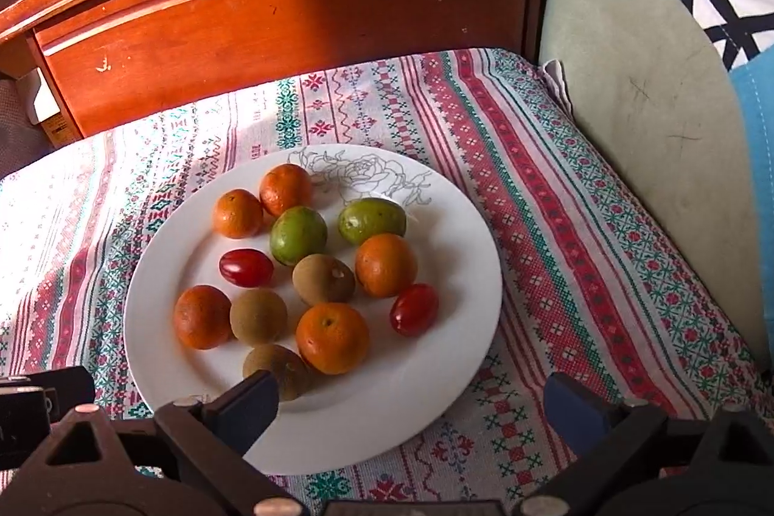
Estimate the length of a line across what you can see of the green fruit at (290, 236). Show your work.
Actual size: about 3.1 cm
Edge pixels: (270, 247), (323, 221)
Size in the image = sqrt((323 - 270)^2 + (247 - 221)^2) = 59 px
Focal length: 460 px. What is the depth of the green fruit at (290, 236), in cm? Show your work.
Depth = focal length * actual size / size in the image = 460 * 3.1 / 59 = 24.2 cm
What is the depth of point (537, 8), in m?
0.343
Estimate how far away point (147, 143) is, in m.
0.328
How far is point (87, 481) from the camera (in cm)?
5.2
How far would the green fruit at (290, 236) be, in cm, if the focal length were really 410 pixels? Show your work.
Depth = focal length * actual size / size in the image = 410 * 3.1 / 59 = 21.5 cm
